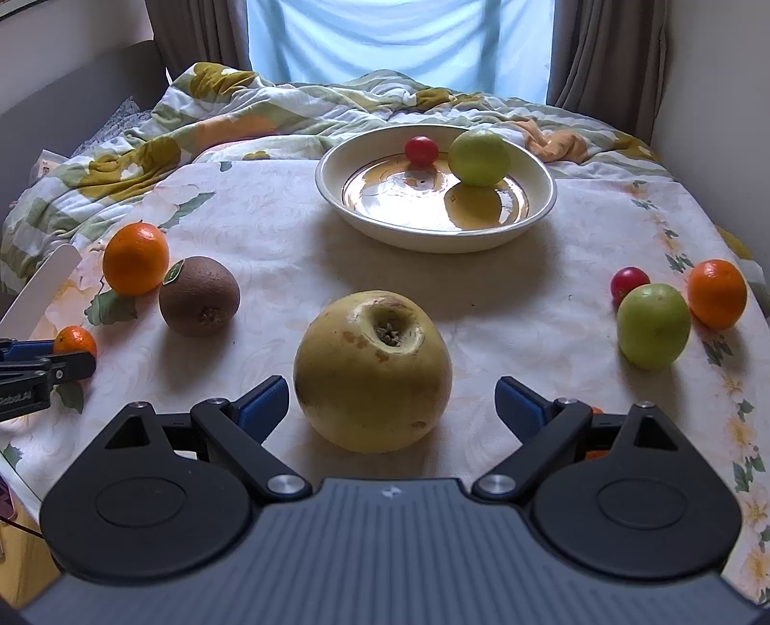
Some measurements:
Q: Would someone be mistaken to describe the yellow pear as smaller than the cherry tomato near [421, 150]?
A: yes
Q: If this photo were converted to a disparity image with closer points shown lighter, which would be lighter, the yellow pear or the green fruit near [479, 156]?
A: the yellow pear
Q: Suppose the cherry tomato near [421, 150] were placed in the yellow pear's spot. Would it appear smaller in the camera image than it does now?
A: no
Q: Which of the yellow pear or the green fruit near [479, 156] sits with a smaller gap to the image's lower border?
A: the yellow pear
